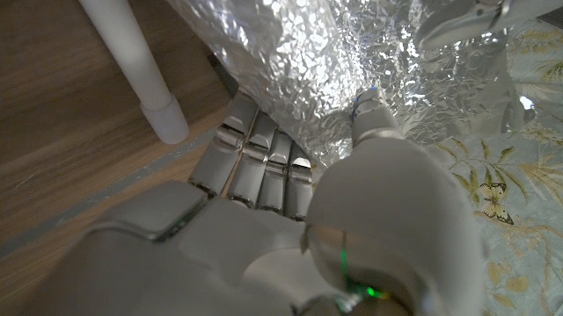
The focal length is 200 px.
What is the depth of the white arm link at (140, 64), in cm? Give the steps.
Physical span: about 2.7 cm
Edge pixels: (124, 74), (153, 57)
Span in the image = sqrt((153 - 124)^2 + (74 - 57)^2) = 34 px
Depth = focal length * physical span / span in the image = 200 * 2.7 / 34 = 15.9 cm
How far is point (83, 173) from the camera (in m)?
0.23
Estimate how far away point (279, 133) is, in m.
0.13
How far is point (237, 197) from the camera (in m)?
0.10
